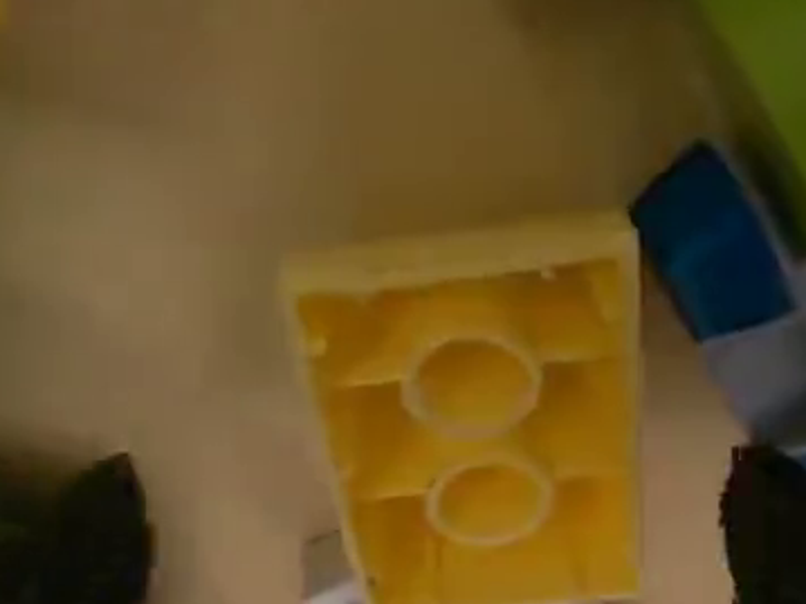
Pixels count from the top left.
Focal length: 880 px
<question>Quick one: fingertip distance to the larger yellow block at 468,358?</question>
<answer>Around 1.6 centimeters to the larger yellow block at 468,358.</answer>
